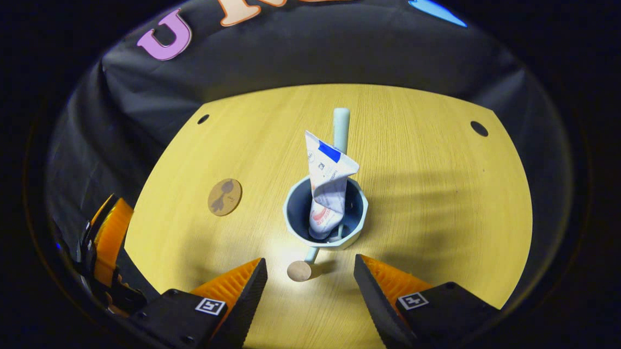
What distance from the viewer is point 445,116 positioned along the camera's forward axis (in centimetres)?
30.7

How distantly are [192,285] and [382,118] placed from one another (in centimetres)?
56.0

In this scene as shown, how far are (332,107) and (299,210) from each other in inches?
12.34

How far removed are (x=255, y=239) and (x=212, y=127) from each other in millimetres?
440

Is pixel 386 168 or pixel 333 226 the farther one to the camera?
pixel 386 168

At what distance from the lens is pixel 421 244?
0.621 ft

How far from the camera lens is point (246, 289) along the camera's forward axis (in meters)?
0.08

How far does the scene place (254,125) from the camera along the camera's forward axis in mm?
420

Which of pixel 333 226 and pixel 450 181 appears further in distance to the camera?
pixel 450 181

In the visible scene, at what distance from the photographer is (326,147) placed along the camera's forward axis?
0.12 m

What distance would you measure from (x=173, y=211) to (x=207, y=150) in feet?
0.68

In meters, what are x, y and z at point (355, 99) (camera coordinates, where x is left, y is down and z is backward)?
(-0.115, -0.219, -0.394)

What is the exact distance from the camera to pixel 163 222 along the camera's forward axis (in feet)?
1.03

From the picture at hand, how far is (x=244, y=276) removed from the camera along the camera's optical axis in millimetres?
99

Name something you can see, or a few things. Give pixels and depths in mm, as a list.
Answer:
- pale blue-green cup (355, 234): 138 mm
- round brown coaster (225, 197): 307 mm
- wooden desktop (422, 204): 221 mm
- wooden-knobbed handle (300, 270): 127 mm
- crumpled toothpaste tube (327, 187): 140 mm
- pale toothbrush (341, 127): 134 mm

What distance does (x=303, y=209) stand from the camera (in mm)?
188

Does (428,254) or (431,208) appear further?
(431,208)

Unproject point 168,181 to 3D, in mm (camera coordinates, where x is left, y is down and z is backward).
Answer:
(431, 13, -397)
